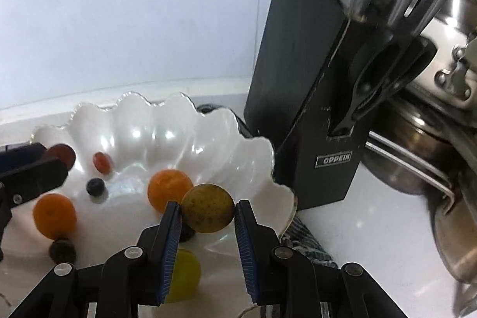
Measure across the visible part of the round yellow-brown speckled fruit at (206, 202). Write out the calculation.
True size ≈ 2.5 cm
Edge pixels: (203, 183), (213, 233)
Size in pixels = √((213 - 203)² + (233 - 183)²) = 51 px
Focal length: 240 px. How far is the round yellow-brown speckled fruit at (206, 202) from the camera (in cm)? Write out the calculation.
Depth = focal length · true size / size in pixels = 240 · 2.5 / 51 = 11.8 cm
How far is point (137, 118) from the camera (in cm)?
27.7
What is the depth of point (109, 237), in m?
0.204
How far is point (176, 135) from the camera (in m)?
0.271
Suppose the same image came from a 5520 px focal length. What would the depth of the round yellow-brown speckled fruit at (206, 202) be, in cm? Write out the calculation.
Depth = focal length · true size / size in pixels = 5520 · 2.5 / 51 = 270.6 cm
